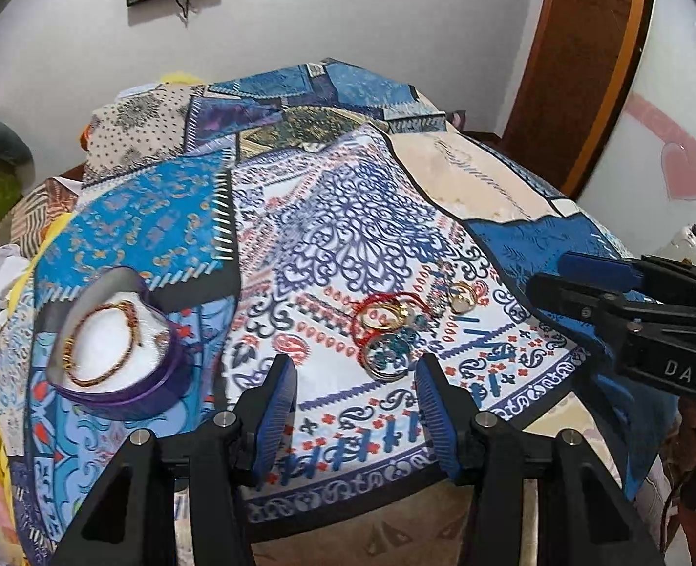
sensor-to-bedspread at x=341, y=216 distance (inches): 7
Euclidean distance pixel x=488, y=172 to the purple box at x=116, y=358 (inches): 15
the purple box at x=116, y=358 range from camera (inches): 5
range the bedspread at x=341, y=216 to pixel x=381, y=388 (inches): 4
